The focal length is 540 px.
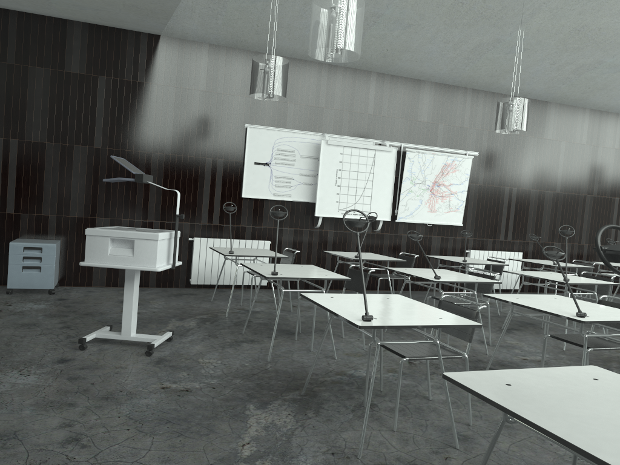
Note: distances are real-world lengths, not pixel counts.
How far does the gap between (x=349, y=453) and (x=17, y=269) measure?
4.82 m

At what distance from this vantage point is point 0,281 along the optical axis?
6425mm

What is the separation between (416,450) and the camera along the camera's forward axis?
2.74 m

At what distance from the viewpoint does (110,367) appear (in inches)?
145

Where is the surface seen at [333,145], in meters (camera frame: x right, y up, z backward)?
(0.33, 1.23, -7.53)

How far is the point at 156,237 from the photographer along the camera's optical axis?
3928 mm

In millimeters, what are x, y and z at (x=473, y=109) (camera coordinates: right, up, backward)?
(2609, 1963, -8554)

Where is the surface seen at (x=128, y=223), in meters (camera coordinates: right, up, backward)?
(-2.32, 0.12, -6.87)

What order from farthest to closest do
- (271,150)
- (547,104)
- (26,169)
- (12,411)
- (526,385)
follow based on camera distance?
(547,104)
(271,150)
(26,169)
(12,411)
(526,385)

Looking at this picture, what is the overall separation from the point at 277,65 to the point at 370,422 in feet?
11.4

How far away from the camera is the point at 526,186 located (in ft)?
29.5

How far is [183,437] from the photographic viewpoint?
8.89 ft

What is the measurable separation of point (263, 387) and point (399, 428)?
96cm

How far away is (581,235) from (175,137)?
23.4 feet

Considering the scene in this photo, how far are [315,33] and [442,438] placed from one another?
2.65 meters

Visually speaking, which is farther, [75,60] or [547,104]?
[547,104]

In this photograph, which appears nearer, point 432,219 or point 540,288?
point 432,219

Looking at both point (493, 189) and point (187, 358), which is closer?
point (187, 358)

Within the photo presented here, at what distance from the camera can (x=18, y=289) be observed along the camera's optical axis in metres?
6.32

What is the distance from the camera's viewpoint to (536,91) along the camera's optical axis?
8.68 metres

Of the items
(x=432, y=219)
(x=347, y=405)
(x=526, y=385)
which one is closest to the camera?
(x=526, y=385)

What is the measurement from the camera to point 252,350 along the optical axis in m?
4.38

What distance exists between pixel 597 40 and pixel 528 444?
6.41m
